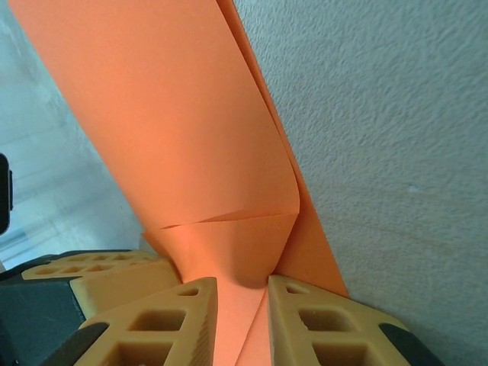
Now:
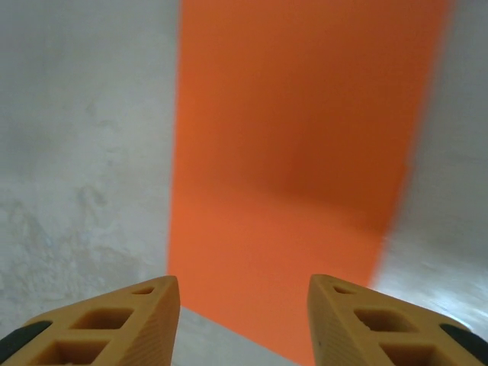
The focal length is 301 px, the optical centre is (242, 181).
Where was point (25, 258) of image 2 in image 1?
[63, 250]
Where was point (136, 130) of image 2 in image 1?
[48, 149]
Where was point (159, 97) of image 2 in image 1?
[43, 122]
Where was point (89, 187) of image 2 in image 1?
[56, 196]
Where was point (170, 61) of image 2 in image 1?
[32, 92]
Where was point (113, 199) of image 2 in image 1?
[67, 204]
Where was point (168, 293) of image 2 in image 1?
on the gripper
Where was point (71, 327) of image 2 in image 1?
on the gripper
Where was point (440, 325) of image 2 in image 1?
on the gripper
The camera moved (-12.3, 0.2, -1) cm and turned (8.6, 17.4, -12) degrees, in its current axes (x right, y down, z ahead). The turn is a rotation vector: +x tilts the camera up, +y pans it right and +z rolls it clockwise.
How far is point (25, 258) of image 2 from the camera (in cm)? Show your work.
Same point in image 1: (63, 250)
Lens distortion: small
Without the rotation = (63, 250) rotated by (-8.6, -17.4, 12) degrees = (-129, 264)
Disparity in x = -129 - 25 = -154 px
Pixels from centre = -129 - 242 = -371 px
Depth = (focal length * move right - pixels from centre * move ahead) / disparity = (301 * (-12.3) - (-371) * (-1)) / (-154) = (-3702.3 - 371) / (-154) = -4073.3 / (-154) = 26.5 cm
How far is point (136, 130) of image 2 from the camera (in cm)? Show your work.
Same point in image 1: (48, 149)
Lens distortion: small
Without the rotation = (48, 149) rotated by (-8.6, -17.4, 12) degrees = (-102, 129)
Disparity in x = -102 - 136 = -238 px
Pixels from centre = -102 - 242 = -344 px
Depth = (focal length * move right - pixels from centre * move ahead) / disparity = (301 * (-12.3) - (-344) * (-1)) / (-238) = (-3702.3 - 344) / (-238) = -4046.3 / (-238) = 17.0 cm
